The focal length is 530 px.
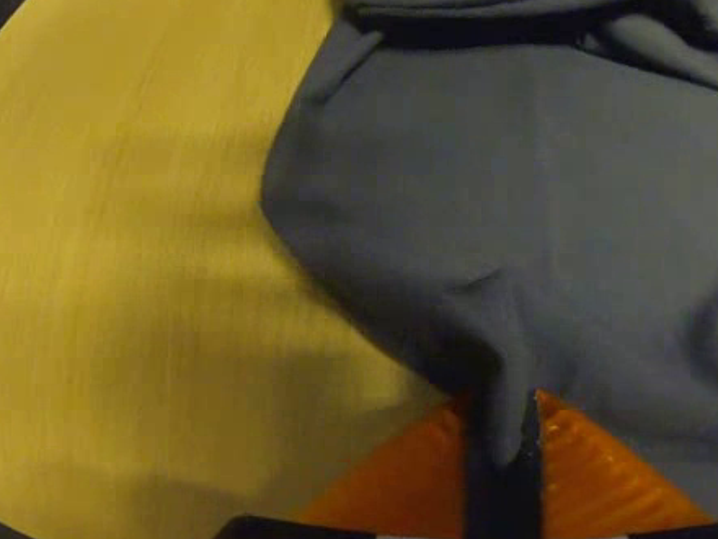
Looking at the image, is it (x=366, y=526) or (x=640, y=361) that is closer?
(x=366, y=526)

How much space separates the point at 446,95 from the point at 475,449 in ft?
0.540

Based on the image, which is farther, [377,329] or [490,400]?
[377,329]

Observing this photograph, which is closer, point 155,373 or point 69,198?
point 155,373

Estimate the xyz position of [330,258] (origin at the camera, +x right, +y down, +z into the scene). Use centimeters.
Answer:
(-1.0, -0.4, 18.5)

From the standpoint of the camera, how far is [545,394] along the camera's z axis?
14.2 cm

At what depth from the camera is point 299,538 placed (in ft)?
0.269

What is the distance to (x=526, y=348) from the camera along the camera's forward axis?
0.156 metres

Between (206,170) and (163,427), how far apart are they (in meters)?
0.119

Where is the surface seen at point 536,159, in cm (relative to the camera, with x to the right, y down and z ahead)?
(6.8, -4.8, 18.9)

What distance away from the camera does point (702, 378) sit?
0.141 metres

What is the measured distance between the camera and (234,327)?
18.4 centimetres

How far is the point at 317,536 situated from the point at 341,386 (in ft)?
0.284

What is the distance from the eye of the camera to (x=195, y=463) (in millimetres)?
165

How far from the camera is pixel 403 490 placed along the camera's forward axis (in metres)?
0.104

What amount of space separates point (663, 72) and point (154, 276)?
24.3cm

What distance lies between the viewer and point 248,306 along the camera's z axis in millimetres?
187

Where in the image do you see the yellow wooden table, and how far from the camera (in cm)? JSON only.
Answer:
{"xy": [84, 227], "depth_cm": 21.6}
